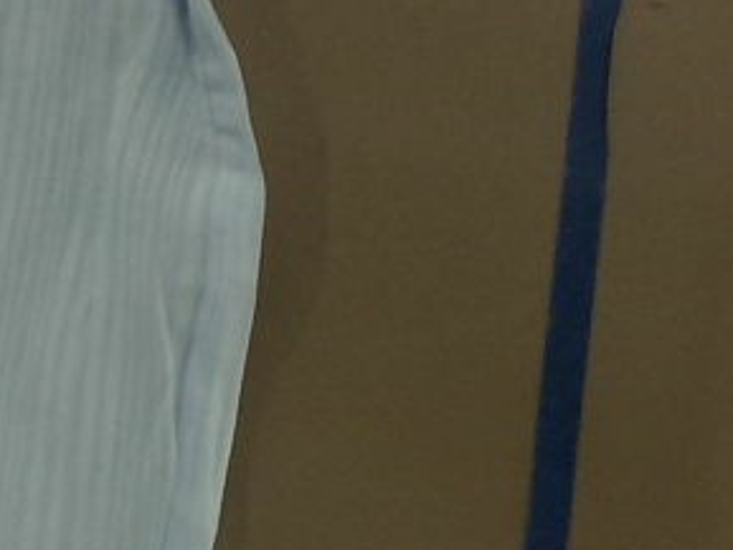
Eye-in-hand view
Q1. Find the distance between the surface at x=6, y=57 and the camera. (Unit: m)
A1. Approx. 0.266 m

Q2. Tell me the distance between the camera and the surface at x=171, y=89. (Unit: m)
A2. Approx. 0.264 m

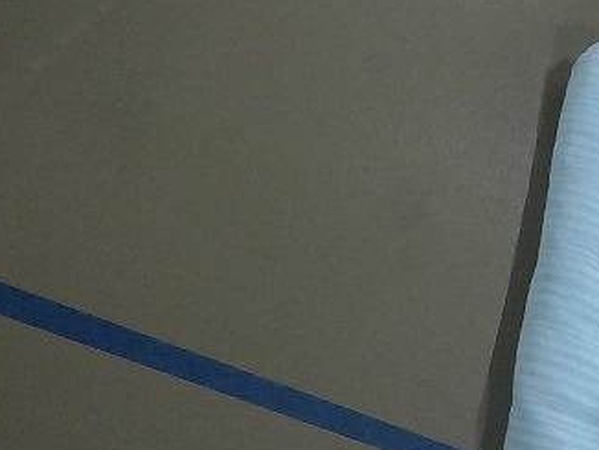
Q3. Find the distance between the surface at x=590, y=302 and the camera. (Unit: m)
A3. Approx. 0.374 m

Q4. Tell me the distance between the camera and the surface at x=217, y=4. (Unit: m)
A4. Approx. 0.345 m

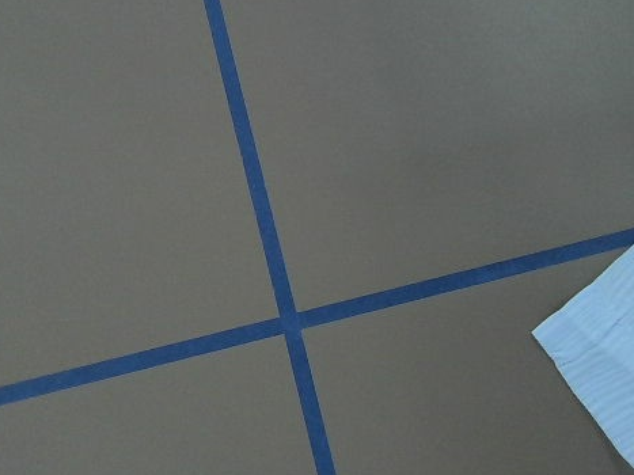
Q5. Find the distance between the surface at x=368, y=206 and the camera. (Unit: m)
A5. Approx. 0.383 m

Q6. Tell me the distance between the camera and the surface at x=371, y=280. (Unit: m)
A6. Approx. 0.375 m

